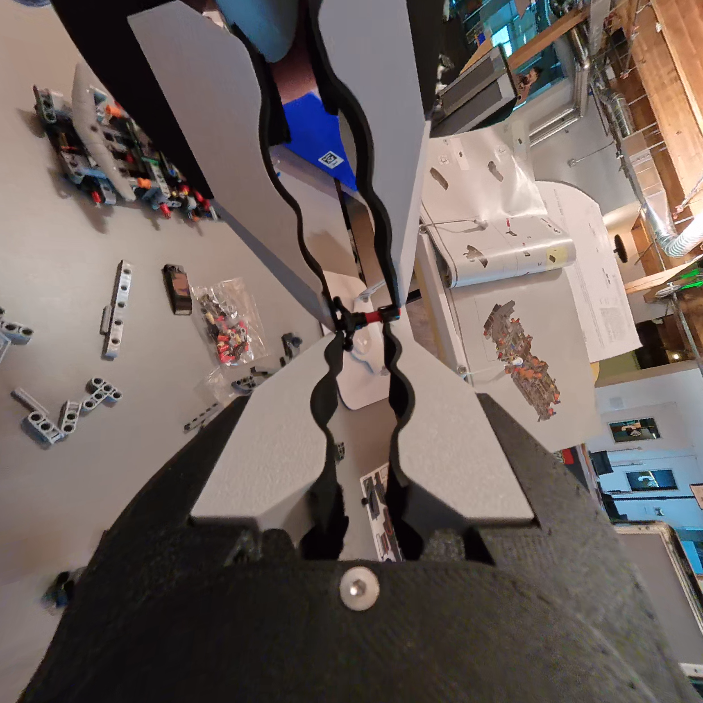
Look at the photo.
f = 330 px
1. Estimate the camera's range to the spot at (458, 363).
0.408 metres
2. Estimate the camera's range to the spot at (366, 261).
0.679 metres
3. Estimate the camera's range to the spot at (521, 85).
4.751 metres
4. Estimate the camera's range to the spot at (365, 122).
0.102 metres
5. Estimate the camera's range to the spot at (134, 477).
0.259 metres
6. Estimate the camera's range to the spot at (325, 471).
0.071 metres
